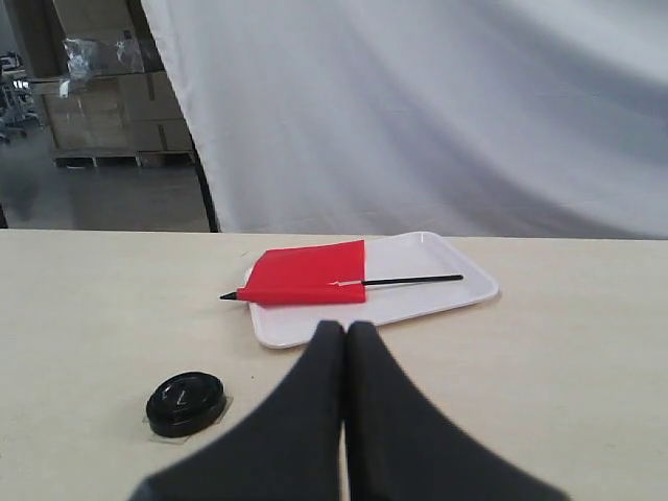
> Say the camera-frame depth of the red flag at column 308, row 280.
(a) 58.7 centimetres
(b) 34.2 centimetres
(a)
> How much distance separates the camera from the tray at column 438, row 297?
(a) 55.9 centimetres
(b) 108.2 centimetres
(a)
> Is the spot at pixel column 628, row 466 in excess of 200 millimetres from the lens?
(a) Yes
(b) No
(a)
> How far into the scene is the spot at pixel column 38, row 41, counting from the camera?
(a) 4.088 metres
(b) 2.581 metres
(a)
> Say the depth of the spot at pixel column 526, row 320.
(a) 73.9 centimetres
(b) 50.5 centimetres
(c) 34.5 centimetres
(b)
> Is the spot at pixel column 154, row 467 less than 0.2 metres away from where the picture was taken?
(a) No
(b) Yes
(a)
